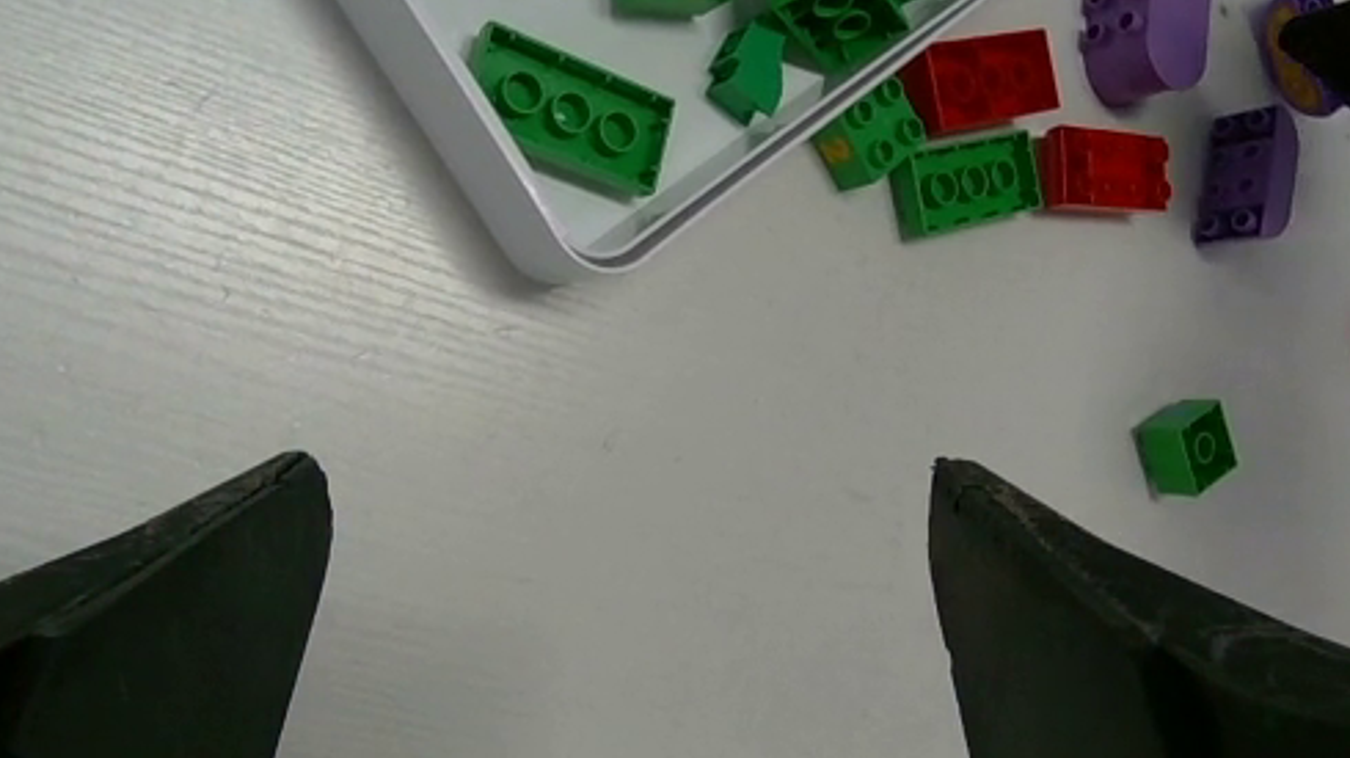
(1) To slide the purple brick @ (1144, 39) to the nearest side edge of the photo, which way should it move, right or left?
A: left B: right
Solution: B
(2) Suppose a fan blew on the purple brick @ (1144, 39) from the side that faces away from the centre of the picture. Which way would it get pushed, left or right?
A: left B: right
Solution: A
